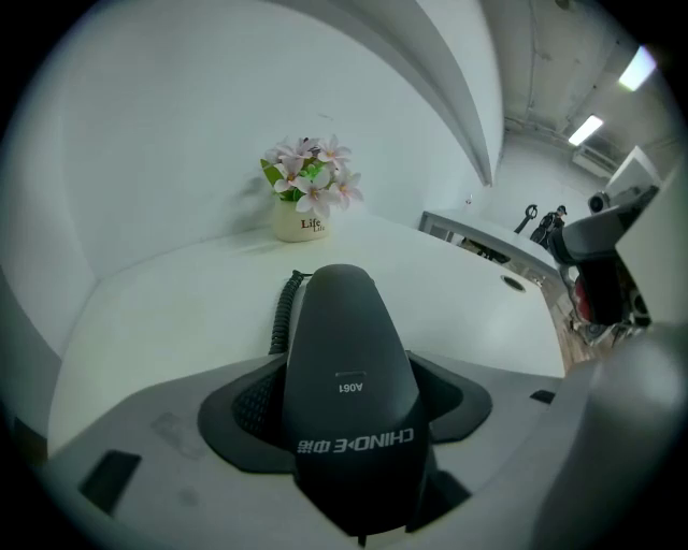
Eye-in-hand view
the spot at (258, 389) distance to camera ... 63 millimetres
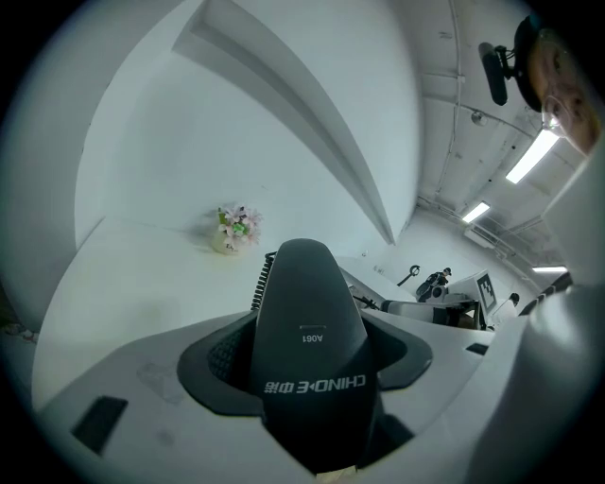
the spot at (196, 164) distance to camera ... 375 millimetres
